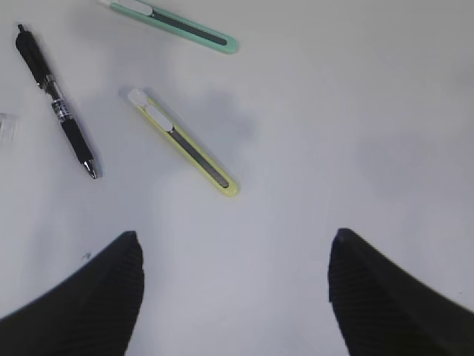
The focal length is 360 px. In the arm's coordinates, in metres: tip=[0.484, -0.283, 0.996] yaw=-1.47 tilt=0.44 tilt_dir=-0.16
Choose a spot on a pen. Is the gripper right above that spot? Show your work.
Pen: pixel (27, 46)
Going straight down, the gripper lands at: (202, 190)
Gap right in the picture ≈ -0.146 m
Gap up in the picture ≈ 0.125 m
Picture right, in the arm's axes = (cos(yaw), sin(yaw)) = (cos(-1.47), sin(-1.47)) = (0.101, -0.995)
Picture up, in the arm's axes = (-sin(yaw), cos(yaw)) = (0.995, 0.101)
Move = gap right × picture right + gap up × picture up = -0.146 × (0.101, -0.995) + 0.125 × (0.995, 0.101) = (0.110, 0.158) m
New position = tip + move = (0.484, -0.283) + (0.110, 0.158) = (0.594, -0.125) m
Distance to move = √(0.110² + 0.158²) = 0.193 m
Lined up (within 0.02 m)? 0.193 ≥ 0.02, so no
